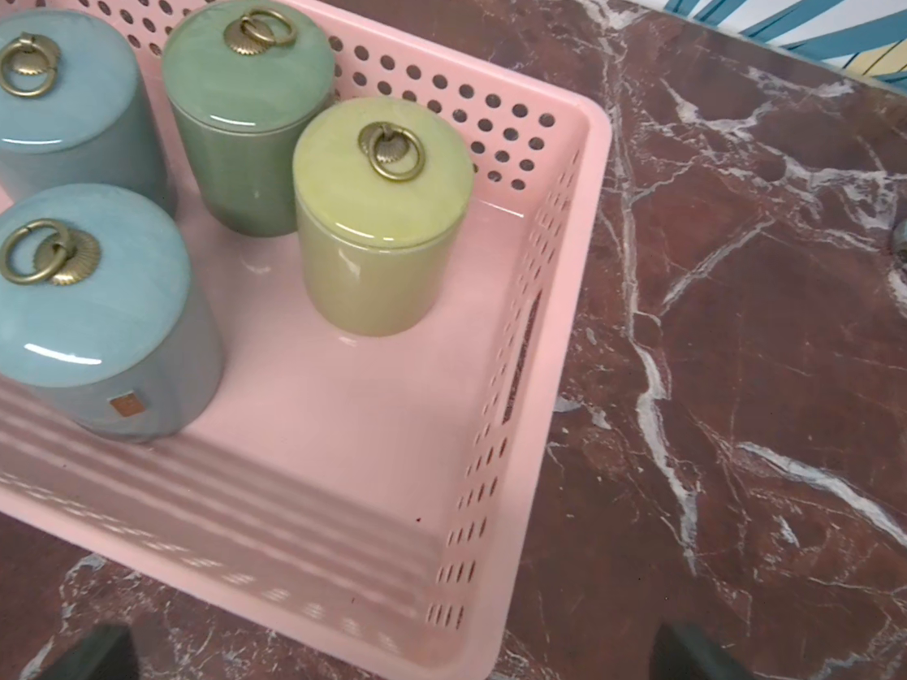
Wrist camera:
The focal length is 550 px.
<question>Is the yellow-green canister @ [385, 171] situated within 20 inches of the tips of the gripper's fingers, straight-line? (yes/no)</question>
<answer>yes</answer>
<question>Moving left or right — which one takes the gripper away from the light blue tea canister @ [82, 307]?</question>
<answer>right</answer>
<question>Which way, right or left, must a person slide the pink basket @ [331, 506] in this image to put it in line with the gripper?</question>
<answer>right</answer>
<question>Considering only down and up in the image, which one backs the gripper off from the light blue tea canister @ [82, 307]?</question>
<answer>down</answer>
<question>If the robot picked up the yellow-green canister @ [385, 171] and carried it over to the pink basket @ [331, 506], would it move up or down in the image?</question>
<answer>down</answer>
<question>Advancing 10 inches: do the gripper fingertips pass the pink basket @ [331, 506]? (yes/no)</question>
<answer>yes</answer>
